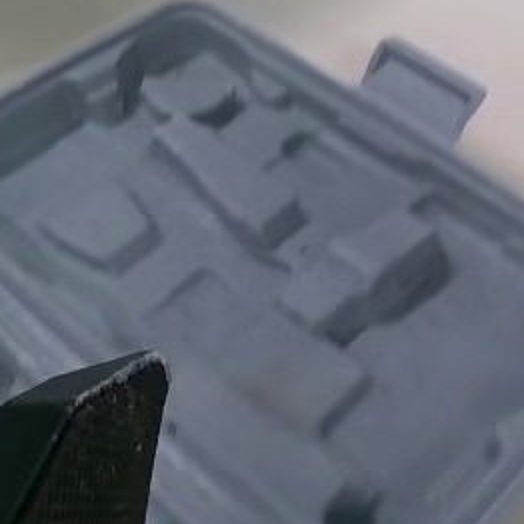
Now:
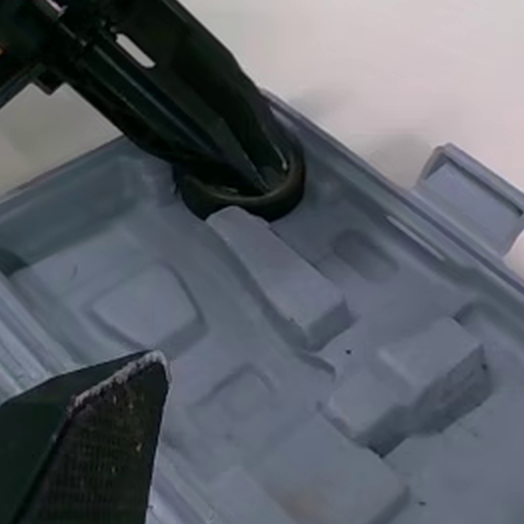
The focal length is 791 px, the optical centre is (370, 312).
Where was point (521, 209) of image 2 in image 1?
[467, 95]
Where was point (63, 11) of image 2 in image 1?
moved
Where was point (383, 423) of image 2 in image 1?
[339, 312]
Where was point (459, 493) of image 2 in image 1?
[418, 374]
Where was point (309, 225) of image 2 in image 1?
[257, 130]
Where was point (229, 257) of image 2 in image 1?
[179, 167]
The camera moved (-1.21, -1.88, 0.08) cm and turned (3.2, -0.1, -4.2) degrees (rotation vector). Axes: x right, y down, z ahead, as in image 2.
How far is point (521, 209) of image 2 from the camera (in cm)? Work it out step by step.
In image 1: (467, 95)
Lens distortion: small
Corrected for the turn = (467, 95) rotated by (-3.2, 0.1, 4.2) degrees = (481, 149)
Parallax in y = 149 - 209 = -60 px
Pixels from centre = 149 - 312 = -163 px
Depth = (focal length · move down - pixels from centre · move ahead) / parallax = (791 · (-1.88) - (-163) · 0.08) / (-60) = (-1487.08 - (-13.04)) / (-60) = -1474.04 / (-60) = 24.6 cm
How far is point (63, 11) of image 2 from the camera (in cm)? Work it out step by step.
In image 1: it moved, so can't triangulate
Depth by eye ≈ 22.2 cm
